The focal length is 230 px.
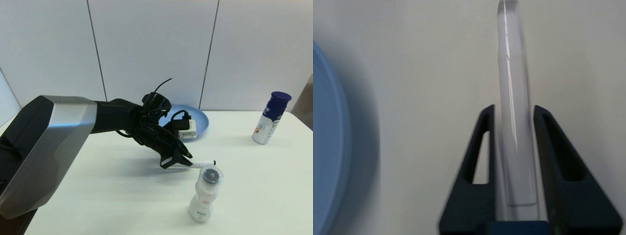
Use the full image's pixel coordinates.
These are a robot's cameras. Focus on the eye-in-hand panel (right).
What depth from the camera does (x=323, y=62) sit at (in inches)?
6.15

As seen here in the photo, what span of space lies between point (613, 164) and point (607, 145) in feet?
0.04

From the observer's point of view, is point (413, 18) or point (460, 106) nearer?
point (460, 106)

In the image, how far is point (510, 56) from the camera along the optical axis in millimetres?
124

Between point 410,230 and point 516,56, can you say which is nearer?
point 516,56

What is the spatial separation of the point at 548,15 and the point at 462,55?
0.06m

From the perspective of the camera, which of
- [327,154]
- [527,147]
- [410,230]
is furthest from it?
[327,154]

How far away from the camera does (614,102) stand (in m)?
0.12

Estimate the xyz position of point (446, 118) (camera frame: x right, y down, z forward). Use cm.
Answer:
(-1.4, 0.1, 15.2)

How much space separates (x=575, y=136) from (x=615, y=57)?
0.06 meters

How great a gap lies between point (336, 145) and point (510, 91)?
126 millimetres

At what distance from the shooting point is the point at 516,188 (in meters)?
0.11

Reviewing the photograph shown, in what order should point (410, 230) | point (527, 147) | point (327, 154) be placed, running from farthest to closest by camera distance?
1. point (327, 154)
2. point (410, 230)
3. point (527, 147)

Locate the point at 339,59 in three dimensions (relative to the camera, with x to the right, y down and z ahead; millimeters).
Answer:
(-96, -43, 182)

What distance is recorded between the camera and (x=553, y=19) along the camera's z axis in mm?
143

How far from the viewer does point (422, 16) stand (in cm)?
17.0

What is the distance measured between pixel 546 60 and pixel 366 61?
12.9 centimetres

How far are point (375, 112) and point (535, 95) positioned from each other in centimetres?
11.0

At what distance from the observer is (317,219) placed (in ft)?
0.52

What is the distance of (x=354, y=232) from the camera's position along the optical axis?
15.5 centimetres

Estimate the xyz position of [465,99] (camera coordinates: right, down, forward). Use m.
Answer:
(-0.002, -0.012, 0.151)

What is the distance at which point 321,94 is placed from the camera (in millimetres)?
176
